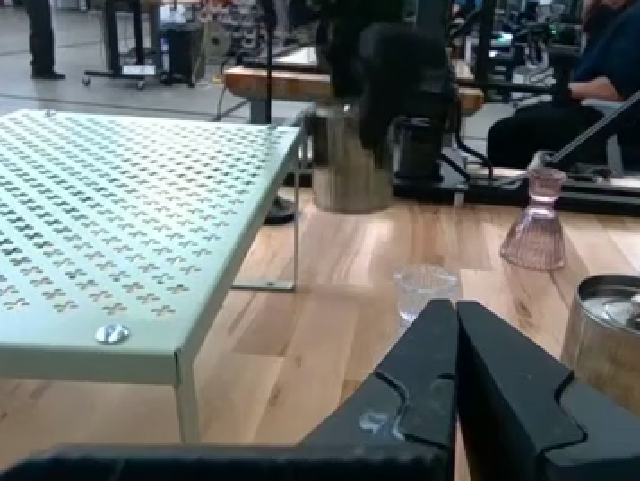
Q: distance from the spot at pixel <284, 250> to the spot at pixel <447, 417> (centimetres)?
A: Around 52.2 cm.
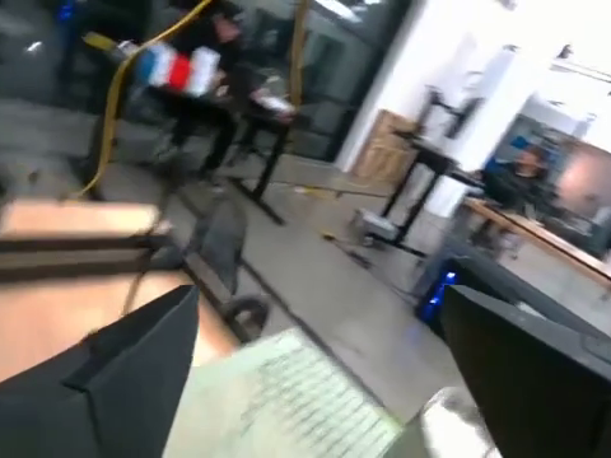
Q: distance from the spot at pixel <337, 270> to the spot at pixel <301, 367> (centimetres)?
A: Around 245.0 cm.
